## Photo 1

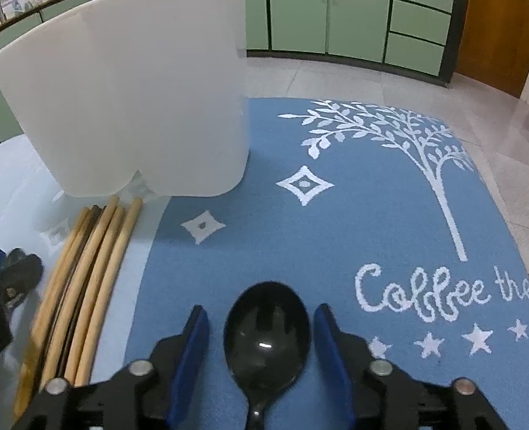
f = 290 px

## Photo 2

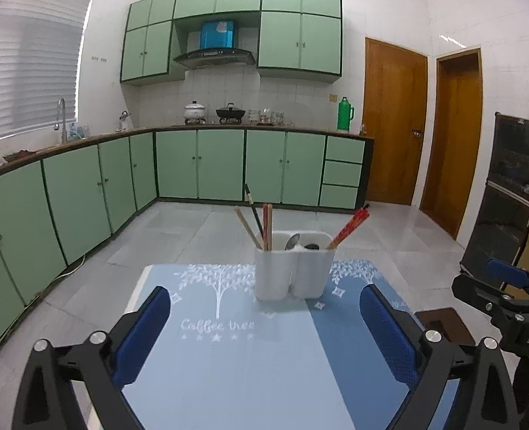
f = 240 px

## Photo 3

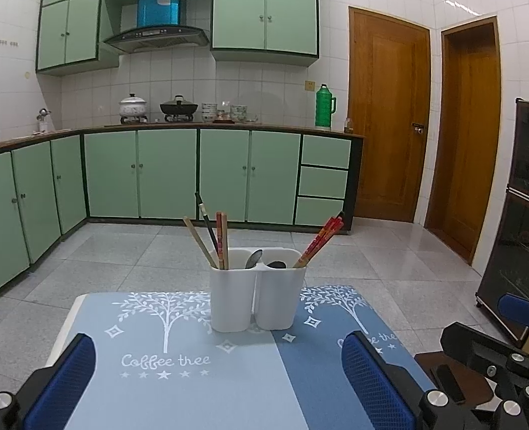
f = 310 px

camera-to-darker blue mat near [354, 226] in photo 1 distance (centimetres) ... 15.1
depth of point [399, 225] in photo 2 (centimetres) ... 208.7
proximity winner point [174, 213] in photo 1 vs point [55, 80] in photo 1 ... point [55, 80] in photo 1
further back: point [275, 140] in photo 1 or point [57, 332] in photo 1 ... point [275, 140] in photo 1
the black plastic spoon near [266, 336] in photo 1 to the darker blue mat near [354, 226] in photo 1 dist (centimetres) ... 7.9
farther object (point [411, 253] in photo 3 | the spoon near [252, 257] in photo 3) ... point [411, 253] in photo 3
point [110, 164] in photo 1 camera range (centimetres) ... 16.3
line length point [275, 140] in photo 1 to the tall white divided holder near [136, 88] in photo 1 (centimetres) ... 11.1
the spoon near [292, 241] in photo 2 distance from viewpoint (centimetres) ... 42.8
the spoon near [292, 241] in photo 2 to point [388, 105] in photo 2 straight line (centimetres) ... 268.6
